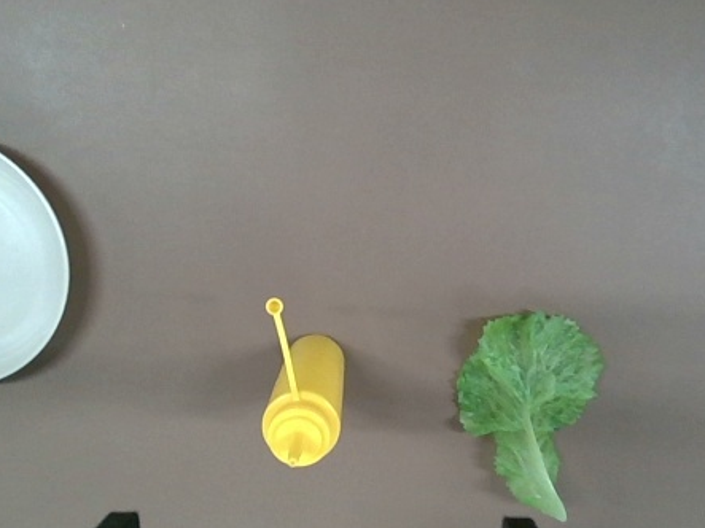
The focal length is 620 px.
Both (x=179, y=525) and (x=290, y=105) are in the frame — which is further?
(x=179, y=525)

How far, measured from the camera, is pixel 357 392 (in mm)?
511

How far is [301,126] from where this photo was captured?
0.479m

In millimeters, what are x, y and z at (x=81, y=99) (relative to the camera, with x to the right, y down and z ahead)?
(-204, -124, 478)

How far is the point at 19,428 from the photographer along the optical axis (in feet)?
1.699

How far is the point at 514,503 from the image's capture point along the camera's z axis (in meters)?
0.525

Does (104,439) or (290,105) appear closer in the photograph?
(290,105)

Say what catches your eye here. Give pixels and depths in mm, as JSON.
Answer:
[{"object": "leaf", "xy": [529, 390], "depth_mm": 489}]

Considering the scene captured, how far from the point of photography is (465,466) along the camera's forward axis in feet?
1.707

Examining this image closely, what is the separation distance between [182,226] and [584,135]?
0.322 metres

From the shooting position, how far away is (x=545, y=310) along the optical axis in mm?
499

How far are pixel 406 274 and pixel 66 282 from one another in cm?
26.4

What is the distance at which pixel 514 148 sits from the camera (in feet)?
1.575

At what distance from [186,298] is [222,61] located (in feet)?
0.606

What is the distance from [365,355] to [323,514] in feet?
0.493

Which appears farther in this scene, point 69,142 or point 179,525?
point 179,525

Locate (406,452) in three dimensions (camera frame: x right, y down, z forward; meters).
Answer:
(0.047, 0.162, 0.519)

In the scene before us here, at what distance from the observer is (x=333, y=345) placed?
489mm
